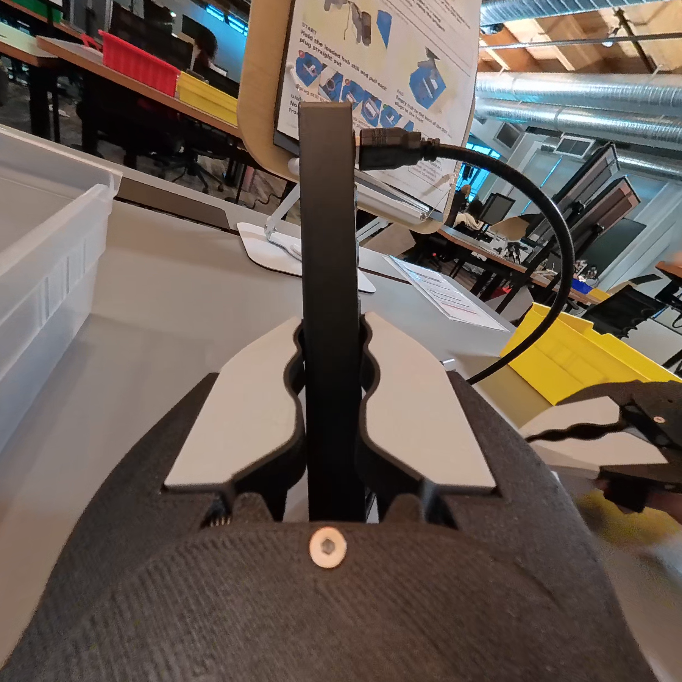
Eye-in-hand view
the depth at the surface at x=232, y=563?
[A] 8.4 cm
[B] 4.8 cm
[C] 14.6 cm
[B]
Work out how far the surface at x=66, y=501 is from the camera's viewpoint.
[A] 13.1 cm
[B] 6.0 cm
[A]
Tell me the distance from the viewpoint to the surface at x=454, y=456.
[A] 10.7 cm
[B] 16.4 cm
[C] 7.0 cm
[C]
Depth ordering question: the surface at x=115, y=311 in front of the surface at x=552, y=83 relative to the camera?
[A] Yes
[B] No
[A]
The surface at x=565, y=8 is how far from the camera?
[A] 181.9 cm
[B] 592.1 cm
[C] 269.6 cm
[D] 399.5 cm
[C]
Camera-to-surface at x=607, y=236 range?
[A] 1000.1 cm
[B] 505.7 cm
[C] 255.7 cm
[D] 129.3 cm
[B]
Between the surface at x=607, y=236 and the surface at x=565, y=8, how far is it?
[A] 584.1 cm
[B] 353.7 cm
[B]
